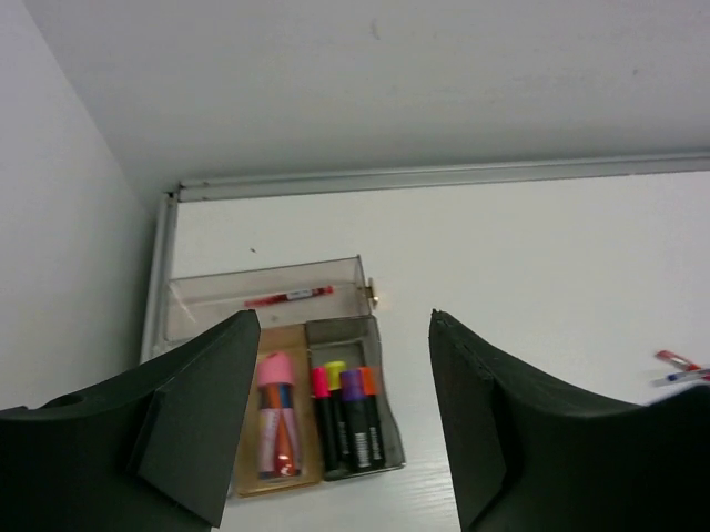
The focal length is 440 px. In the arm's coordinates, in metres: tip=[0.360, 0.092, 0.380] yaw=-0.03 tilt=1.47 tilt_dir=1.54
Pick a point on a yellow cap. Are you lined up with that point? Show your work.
Yellow cap: at (334, 368)
Spot straight below the gripper: (345, 479)
Gap right in the image ≈ -0.012 m
Gap up in the image ≈ 0.116 m
Image right, in the arm's axes = (cos(yaw), sin(yaw)) = (cos(-0.03), sin(-0.03)) = (1.000, -0.030)
Image up, in the arm's axes = (-sin(yaw), cos(yaw)) = (0.030, 1.000)
Move = gap right · image right + gap up · image up = -0.012 · (1.000, -0.030) + 0.116 · (0.030, 1.000) = (-0.009, 0.116) m
Goal = tip + move = (0.360, 0.092) + (-0.009, 0.116) = (0.351, 0.208) m
Length of the move = √((-0.009)² + 0.116²) = 0.116 m
Lined up (within 0.02 m)? 0.116 ≥ 0.02, so no
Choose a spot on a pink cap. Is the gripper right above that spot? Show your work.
Pink cap: at (274, 370)
Spot straight below the gripper: (345, 479)
Gap right in the image ≈ -0.076 m
Gap up in the image ≈ 0.104 m
Image right, in the arm's axes = (cos(yaw), sin(yaw)) = (cos(-0.03), sin(-0.03)) = (1.000, -0.030)
Image up, in the arm's axes = (-sin(yaw), cos(yaw)) = (0.030, 1.000)
Move = gap right · image right + gap up · image up = -0.076 · (1.000, -0.030) + 0.104 · (0.030, 1.000) = (-0.073, 0.106) m
Goal = tip + move = (0.360, 0.092) + (-0.073, 0.106) = (0.287, 0.198) m
Length of the move = √((-0.073)² + 0.106²) = 0.129 m
Lined up (within 0.02 m)? 0.129 ≥ 0.02, so no
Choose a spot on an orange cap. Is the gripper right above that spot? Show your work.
Orange cap: at (368, 379)
Spot straight below the gripper: (345, 479)
Gap right in the image ≈ 0.026 m
Gap up in the image ≈ 0.102 m
Image right, in the arm's axes = (cos(yaw), sin(yaw)) = (cos(-0.03), sin(-0.03)) = (1.000, -0.030)
Image up, in the arm's axes = (-sin(yaw), cos(yaw)) = (0.030, 1.000)
Move = gap right · image right + gap up · image up = 0.026 · (1.000, -0.030) + 0.102 · (0.030, 1.000) = (0.029, 0.101) m
Goal = tip + move = (0.360, 0.092) + (0.029, 0.101) = (0.389, 0.193) m
Length of the move = √(0.029² + 0.101²) = 0.105 m
Lined up (within 0.02 m)? 0.105 ≥ 0.02, so no
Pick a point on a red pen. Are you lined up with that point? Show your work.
Red pen: at (312, 293)
Spot straight below the gripper: (345, 479)
Gap right in the image ≈ -0.044 m
Gap up in the image ≈ 0.219 m
Image right, in the arm's axes = (cos(yaw), sin(yaw)) = (cos(-0.03), sin(-0.03)) = (1.000, -0.030)
Image up, in the arm's axes = (-sin(yaw), cos(yaw)) = (0.030, 1.000)
Move = gap right · image right + gap up · image up = -0.044 · (1.000, -0.030) + 0.219 · (0.030, 1.000) = (-0.037, 0.220) m
Goal = tip + move = (0.360, 0.092) + (-0.037, 0.220) = (0.323, 0.312) m
Length of the move = √((-0.037)² + 0.220²) = 0.223 m
Lined up (within 0.02 m)? 0.223 ≥ 0.02, so no
